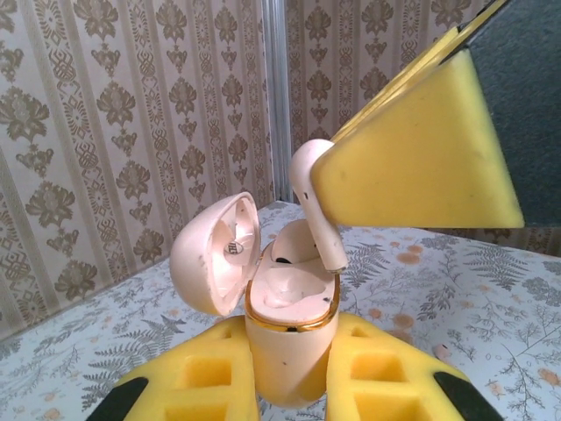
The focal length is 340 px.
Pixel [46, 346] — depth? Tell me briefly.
Maybe 46.0 cm.

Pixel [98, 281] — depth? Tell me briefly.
Maybe 60.7 cm.

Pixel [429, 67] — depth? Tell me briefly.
Maybe 8.0 cm.

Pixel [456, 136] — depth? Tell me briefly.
Maybe 6.2 cm.

